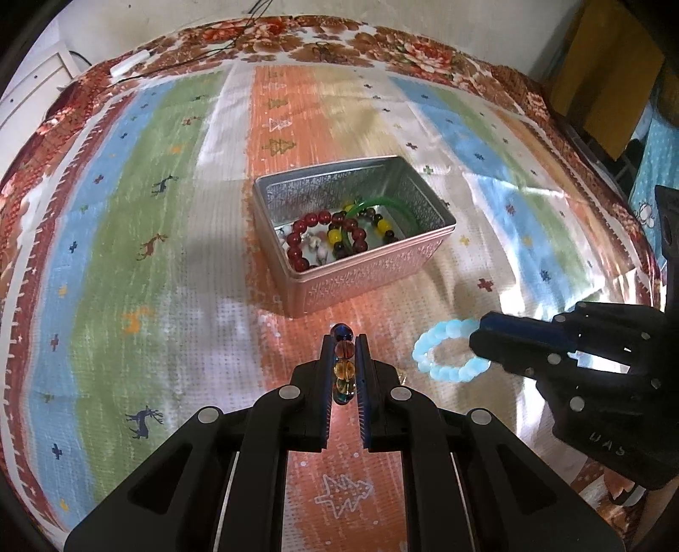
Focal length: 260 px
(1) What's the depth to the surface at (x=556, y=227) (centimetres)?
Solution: Estimated at 35.2cm.
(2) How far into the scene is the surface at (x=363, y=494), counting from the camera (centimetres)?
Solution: I'd estimate 14.5cm.
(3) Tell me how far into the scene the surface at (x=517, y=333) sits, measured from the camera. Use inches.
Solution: Maybe 4.3in.
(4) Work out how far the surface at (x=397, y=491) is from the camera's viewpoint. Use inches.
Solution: Somewhere near 5.8in.
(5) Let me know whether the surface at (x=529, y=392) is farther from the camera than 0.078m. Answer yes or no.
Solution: Yes
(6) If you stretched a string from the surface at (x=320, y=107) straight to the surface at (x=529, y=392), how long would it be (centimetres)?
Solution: About 48.7cm.
